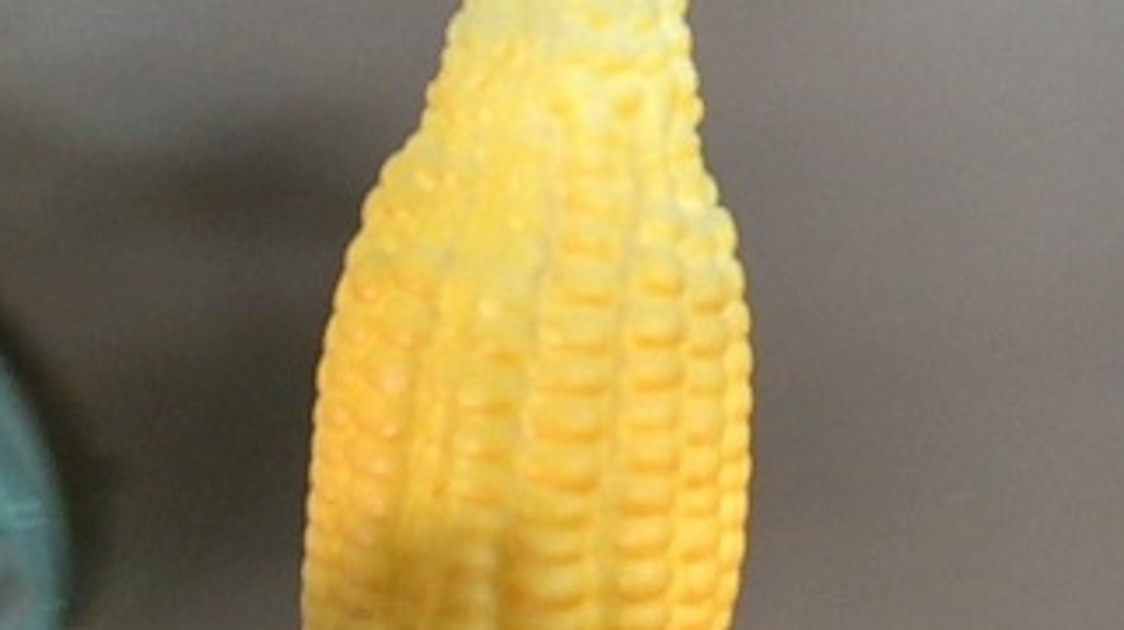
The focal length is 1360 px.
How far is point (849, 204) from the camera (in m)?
0.358
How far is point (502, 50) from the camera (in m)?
0.128
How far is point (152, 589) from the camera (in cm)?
43.9
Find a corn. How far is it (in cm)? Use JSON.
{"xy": [530, 491], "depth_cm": 11.9}
